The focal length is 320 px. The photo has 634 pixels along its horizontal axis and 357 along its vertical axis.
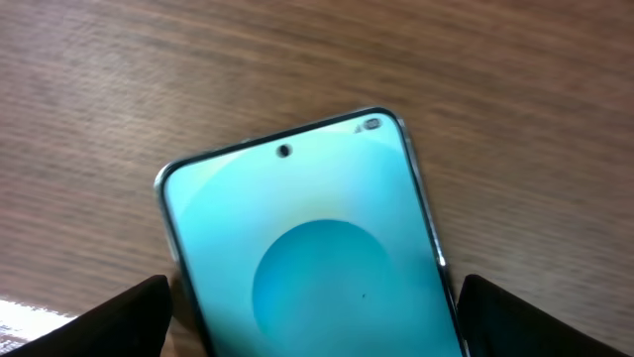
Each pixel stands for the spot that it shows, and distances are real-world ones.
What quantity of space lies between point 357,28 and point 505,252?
0.283 feet

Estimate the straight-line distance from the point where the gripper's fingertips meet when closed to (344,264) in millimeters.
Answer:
13

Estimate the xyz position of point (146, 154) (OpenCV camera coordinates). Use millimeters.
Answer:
(-54, -8, 100)

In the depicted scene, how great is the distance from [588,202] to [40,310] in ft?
0.585

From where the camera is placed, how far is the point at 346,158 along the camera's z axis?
10.0cm

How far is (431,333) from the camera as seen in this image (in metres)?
0.101

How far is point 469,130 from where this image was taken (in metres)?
0.103

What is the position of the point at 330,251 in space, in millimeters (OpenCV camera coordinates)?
(4, 22, 100)

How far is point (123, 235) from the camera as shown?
10.0cm

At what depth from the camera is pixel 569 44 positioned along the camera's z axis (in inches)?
4.09

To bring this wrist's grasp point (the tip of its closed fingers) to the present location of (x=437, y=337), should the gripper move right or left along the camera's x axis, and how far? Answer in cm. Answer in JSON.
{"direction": "right", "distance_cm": 3.9}

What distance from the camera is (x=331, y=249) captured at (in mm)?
100

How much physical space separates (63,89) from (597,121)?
17.2 cm

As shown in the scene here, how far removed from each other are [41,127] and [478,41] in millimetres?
142

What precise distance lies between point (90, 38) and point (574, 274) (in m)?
0.172

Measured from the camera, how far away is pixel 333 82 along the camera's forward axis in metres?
0.102

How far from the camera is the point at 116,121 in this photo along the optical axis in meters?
0.100

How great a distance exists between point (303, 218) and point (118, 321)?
0.053m

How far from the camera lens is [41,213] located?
0.326 ft

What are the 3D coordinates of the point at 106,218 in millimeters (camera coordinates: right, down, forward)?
(-66, 12, 100)

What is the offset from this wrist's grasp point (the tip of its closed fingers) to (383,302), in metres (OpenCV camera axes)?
(0.022, 0.005, 0.005)
